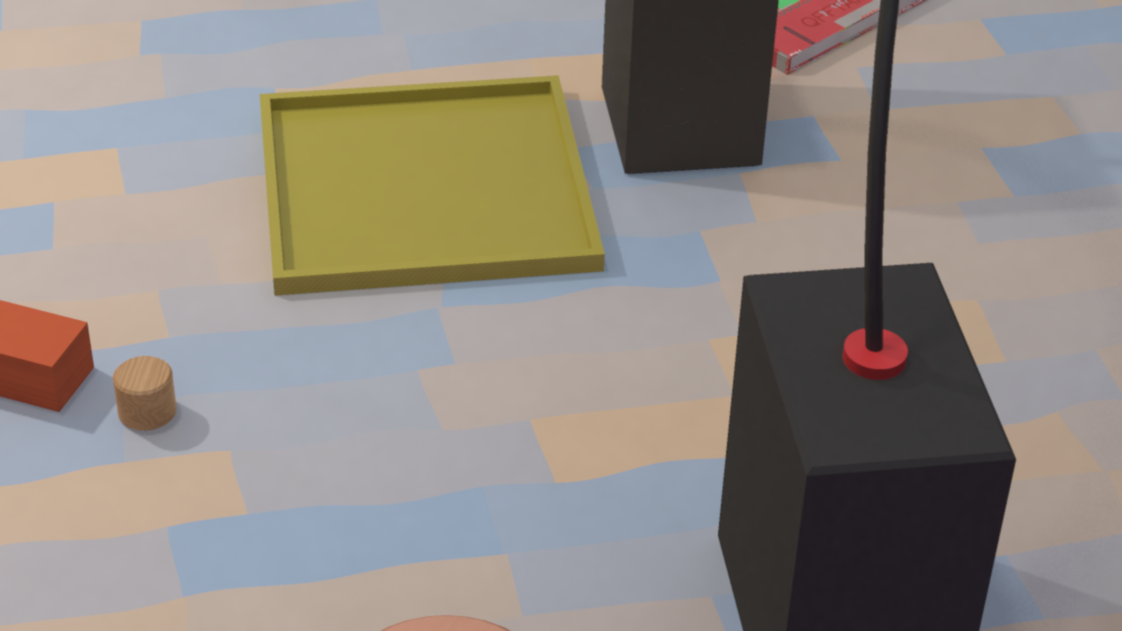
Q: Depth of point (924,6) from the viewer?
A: Approximately 1212 mm
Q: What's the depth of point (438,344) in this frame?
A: Approximately 985 mm
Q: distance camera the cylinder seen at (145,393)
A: Approximately 924 mm
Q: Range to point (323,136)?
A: Approximately 1100 mm
